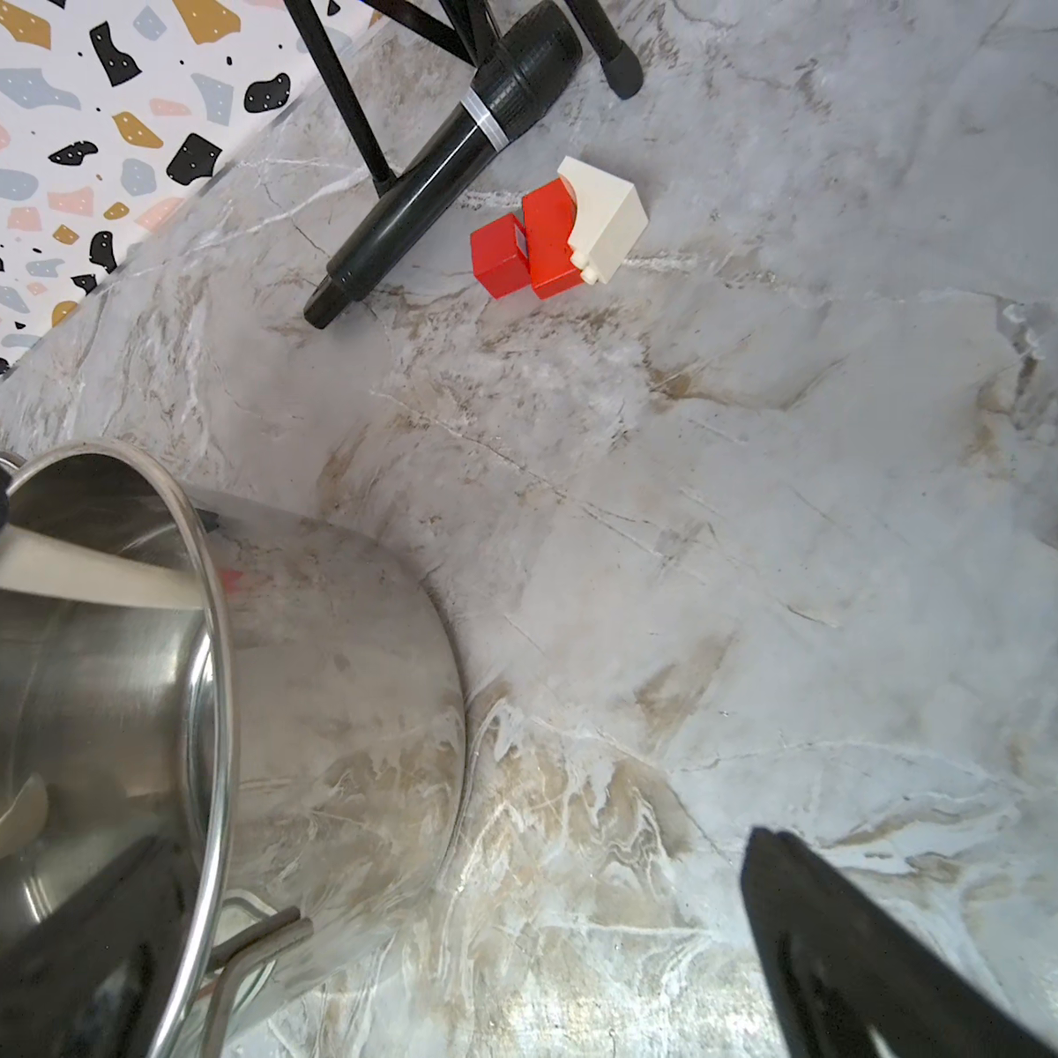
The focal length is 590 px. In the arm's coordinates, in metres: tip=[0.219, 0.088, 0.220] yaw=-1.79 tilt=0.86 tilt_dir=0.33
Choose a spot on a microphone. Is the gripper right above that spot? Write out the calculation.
Microphone: at (520, 78)
Where the gripper would land: (711, 746)
Gap right in the picture ≈ -0.067 m
Gap up in the picture ≈ 0.344 m
Picture right, in the arm's axes = (cos(yaw), sin(yaw)) = (cos(-1.79), sin(-1.79)) = (-0.217, -0.976)
Picture up, in the arm's axes = (-sin(yaw), cos(yaw)) = (0.976, -0.217)
Move = gap right × picture right + gap up × picture up = -0.067 × (-0.217, -0.976) + 0.344 × (0.976, -0.217) = (0.350, -0.009) m
New position = tip + move = (0.219, 0.088) + (0.350, -0.009) = (0.569, 0.079) m
Length of the move = √(0.350² + (-0.009)²) = 0.350 m
Lined up (within 0.02 m)? 0.350 ≥ 0.02, so no
